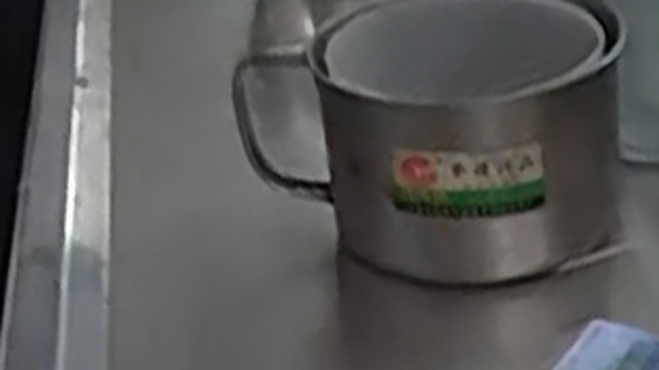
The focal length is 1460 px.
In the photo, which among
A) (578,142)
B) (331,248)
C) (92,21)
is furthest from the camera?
(92,21)

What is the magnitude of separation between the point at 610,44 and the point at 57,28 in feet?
1.264

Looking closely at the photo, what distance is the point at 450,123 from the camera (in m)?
0.592

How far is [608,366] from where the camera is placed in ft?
1.861

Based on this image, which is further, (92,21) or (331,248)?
(92,21)

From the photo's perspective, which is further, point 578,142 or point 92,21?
point 92,21

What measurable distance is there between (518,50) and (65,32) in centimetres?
32.5

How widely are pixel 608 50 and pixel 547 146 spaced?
65 millimetres

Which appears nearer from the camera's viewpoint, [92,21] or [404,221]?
[404,221]

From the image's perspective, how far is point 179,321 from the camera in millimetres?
672

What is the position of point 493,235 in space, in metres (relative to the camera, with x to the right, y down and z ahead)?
(0.070, 0.022, 0.618)

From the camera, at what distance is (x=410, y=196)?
609 mm

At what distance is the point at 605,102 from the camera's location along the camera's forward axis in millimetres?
617

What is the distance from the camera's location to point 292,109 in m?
0.905

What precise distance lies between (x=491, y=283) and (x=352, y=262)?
0.065 m

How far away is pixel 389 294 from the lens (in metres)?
0.661

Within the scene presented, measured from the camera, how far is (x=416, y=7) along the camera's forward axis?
67.4cm

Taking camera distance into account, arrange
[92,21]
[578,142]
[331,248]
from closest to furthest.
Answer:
[578,142] → [331,248] → [92,21]

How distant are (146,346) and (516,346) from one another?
167 mm

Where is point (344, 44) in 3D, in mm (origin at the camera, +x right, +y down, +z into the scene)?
(7, -63, 658)

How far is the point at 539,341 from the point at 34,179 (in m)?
0.276

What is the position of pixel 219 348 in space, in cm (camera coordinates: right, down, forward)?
(-5.0, 7.5, 67.6)

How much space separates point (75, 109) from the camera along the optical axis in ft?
2.697
